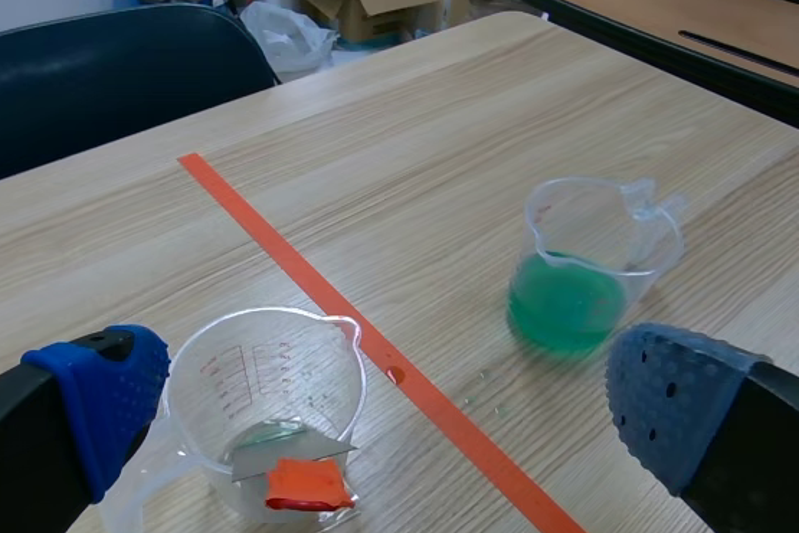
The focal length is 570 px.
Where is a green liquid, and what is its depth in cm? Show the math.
Location: (563, 307)
Endpoints: (510, 290), (616, 323)
Size in the image = √((616 - 510)² + (323 - 290)²) = 111 px
True size ≈ 6.9 cm
Depth = focal length · true size / size in the image = 570 · 6.9 / 111 = 35.4 cm
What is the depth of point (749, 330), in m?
0.403
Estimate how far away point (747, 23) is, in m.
0.761
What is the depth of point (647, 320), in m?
0.418
